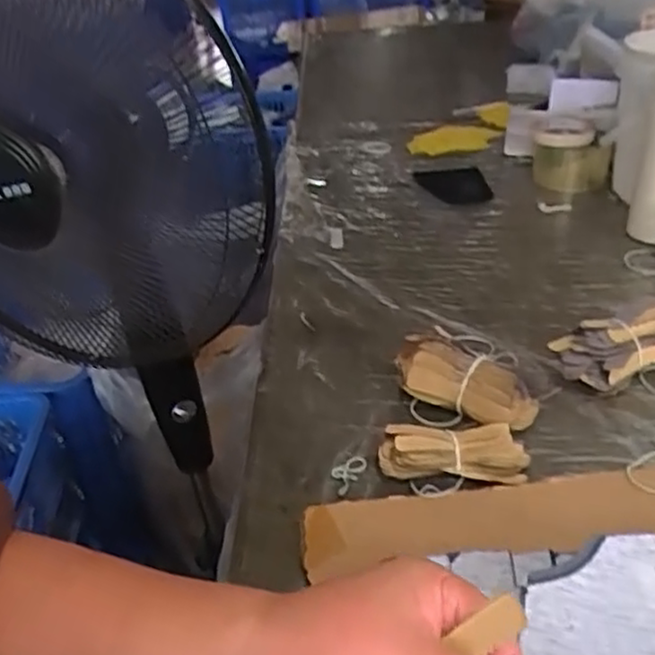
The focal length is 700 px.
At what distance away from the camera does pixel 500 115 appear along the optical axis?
124.2 centimetres

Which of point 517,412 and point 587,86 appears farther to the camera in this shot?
point 587,86

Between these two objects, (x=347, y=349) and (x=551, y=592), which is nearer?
(x=551, y=592)

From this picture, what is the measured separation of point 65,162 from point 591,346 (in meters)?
0.462

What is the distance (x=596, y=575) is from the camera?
0.406 metres

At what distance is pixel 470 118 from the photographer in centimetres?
126.7

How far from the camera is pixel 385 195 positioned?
100.7 cm

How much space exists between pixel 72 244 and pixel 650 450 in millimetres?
520

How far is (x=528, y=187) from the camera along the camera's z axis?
993 mm

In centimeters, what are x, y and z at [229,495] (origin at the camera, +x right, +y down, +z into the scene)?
(-13.9, 23.8, 99.0)

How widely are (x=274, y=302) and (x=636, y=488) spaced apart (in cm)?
41.3

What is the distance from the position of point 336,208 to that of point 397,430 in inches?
19.72

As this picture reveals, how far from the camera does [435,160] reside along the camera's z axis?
109.9 cm

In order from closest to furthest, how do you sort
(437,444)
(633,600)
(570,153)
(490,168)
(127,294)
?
(633,600), (437,444), (127,294), (570,153), (490,168)

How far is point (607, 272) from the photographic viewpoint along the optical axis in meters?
0.784

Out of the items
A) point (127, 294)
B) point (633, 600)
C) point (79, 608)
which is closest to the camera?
point (79, 608)

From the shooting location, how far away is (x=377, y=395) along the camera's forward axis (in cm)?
62.1

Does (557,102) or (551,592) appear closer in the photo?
(551,592)

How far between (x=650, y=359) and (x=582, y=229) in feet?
1.037

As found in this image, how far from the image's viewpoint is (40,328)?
2.351 ft

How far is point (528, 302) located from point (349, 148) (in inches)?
21.44

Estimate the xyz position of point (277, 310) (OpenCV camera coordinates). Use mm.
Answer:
(-53, -18, 750)

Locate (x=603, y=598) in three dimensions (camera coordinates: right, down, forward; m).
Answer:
(0.157, 0.154, 0.399)
